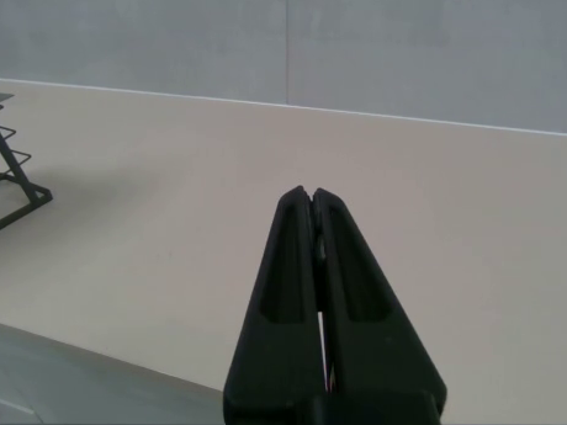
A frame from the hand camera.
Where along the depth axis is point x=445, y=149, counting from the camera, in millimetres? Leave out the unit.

549

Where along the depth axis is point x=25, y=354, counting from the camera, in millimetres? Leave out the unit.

401

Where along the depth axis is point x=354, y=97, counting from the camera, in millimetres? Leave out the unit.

732

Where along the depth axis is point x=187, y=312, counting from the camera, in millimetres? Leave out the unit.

366

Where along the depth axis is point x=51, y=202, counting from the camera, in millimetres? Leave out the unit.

509

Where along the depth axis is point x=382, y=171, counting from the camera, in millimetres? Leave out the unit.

516

